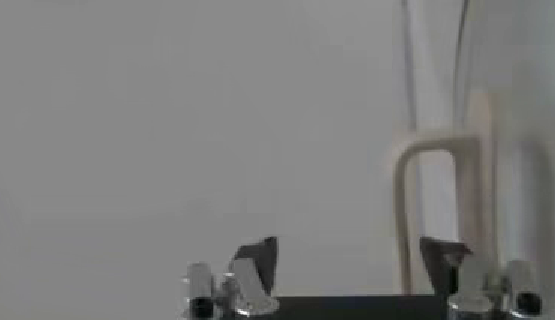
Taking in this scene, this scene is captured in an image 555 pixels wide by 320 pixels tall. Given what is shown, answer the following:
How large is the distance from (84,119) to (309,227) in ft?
0.958

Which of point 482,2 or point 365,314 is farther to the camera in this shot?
point 482,2

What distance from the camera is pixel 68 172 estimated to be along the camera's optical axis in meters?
0.606

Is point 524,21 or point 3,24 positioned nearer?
point 524,21

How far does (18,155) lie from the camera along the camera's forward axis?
605mm

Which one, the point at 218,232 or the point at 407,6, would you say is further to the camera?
the point at 218,232

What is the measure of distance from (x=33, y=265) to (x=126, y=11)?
0.323m

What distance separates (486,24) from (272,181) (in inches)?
14.28

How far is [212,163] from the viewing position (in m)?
0.590

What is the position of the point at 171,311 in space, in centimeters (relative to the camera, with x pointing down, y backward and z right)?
(18.3, -62.3, -12.7)

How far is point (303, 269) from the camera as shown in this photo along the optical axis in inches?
23.61

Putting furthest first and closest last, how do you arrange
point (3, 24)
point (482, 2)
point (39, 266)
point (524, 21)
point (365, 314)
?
point (39, 266) → point (3, 24) → point (482, 2) → point (524, 21) → point (365, 314)

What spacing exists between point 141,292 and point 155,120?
8.21 inches

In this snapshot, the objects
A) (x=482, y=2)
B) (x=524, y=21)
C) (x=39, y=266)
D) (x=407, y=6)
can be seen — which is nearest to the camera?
(x=524, y=21)

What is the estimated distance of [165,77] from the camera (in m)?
0.579

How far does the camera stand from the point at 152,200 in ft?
1.980

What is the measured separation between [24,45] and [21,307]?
0.313 metres

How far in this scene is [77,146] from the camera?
600mm

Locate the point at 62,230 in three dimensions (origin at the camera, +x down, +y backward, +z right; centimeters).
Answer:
(8.3, -61.7, -25.5)

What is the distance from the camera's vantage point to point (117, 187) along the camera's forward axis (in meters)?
0.604

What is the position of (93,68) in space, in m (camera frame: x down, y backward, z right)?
(-0.106, -0.584, -0.210)

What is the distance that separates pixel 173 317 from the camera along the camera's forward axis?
0.624 m

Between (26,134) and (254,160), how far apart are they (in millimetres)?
268
